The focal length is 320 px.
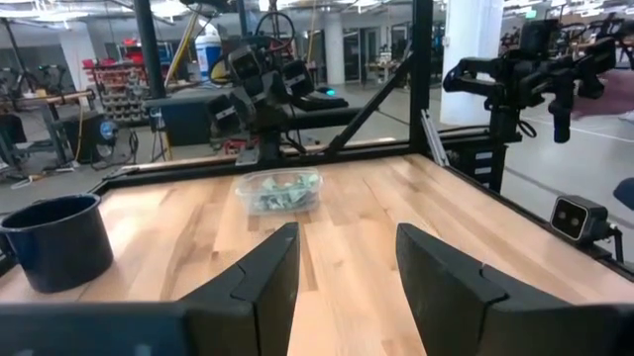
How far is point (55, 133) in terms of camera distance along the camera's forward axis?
3326 millimetres

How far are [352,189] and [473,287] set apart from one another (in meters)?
0.405

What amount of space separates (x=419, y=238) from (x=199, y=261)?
0.299 m

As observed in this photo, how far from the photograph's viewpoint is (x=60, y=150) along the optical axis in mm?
3354

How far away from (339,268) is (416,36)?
1.700ft

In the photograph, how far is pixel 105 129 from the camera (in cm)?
341.9

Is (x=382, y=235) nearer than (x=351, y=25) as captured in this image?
Yes

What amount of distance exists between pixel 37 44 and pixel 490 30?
4.771 metres

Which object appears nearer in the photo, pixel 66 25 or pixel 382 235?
pixel 382 235

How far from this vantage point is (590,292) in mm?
268

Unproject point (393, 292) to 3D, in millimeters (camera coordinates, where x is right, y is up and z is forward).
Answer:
(66, -99, 284)

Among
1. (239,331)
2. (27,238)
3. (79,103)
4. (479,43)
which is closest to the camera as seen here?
(239,331)

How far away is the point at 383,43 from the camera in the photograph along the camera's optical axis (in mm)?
3538

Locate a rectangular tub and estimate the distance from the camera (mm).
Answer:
(279, 191), 456 mm

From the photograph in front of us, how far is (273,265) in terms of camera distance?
0.073m

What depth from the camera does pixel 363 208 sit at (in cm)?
41.9

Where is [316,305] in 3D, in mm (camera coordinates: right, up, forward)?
(-3, -107, 276)

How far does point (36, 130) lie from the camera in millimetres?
3708

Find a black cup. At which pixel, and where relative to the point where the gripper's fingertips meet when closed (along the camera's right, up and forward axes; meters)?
[54,240], offset (-0.270, -0.039, 0.201)
